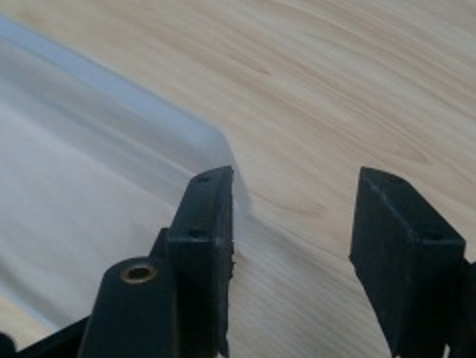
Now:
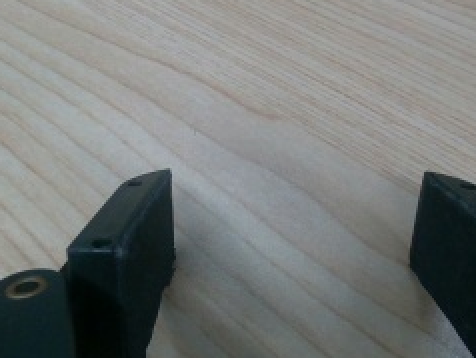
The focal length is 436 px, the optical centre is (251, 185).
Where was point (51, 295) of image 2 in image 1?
on the gripper
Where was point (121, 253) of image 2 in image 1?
on the gripper
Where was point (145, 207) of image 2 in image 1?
on the gripper
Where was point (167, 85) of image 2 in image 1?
out of view
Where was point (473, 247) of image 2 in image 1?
on the gripper
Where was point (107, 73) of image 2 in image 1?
out of view
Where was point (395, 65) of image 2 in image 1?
out of view
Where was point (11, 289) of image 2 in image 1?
on the gripper
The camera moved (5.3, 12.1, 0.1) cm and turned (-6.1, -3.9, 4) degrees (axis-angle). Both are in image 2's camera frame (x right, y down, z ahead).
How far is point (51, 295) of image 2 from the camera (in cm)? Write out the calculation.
In image 1: it moves with the camera, so can't triangulate
Depth ≈ 6.2 cm
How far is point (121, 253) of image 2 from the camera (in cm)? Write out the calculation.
In image 1: it moves with the camera, so can't triangulate
Depth ≈ 6.4 cm
